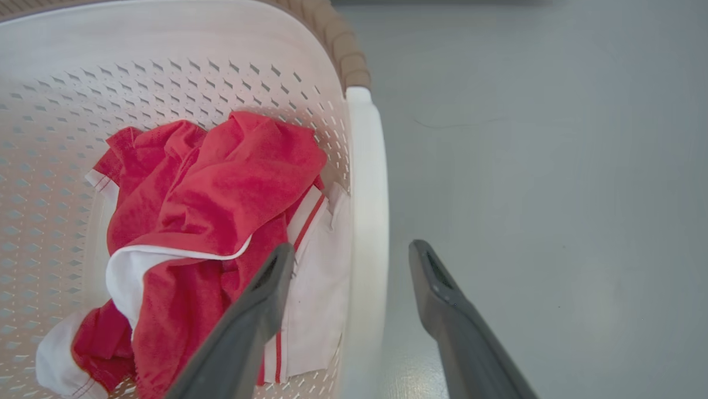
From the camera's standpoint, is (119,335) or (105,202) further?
(105,202)

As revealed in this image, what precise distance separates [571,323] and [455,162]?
16.0 centimetres

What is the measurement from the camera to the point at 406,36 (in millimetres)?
288

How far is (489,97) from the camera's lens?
0.27 m

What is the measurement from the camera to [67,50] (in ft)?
0.60

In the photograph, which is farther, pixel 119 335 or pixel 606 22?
pixel 606 22

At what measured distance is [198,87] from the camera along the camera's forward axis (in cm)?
21.0

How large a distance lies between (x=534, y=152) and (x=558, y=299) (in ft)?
0.41

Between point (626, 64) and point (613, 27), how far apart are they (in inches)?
1.45

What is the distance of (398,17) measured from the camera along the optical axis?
292mm

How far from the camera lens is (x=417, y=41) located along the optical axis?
28.6 centimetres

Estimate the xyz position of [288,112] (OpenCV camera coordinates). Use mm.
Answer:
(-45, -58, 200)

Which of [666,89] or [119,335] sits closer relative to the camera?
[119,335]

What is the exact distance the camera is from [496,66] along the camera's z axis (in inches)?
10.76

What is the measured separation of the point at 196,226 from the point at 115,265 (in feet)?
0.14

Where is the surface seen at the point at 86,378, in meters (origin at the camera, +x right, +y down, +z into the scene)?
(-0.154, 0.102, 0.148)

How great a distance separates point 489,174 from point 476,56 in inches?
4.40

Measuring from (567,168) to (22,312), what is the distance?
446 mm

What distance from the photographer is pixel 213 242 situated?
0.15 meters

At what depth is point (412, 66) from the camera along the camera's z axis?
0.28 meters

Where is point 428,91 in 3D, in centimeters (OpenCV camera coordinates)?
(6.8, -9.8, 27.5)
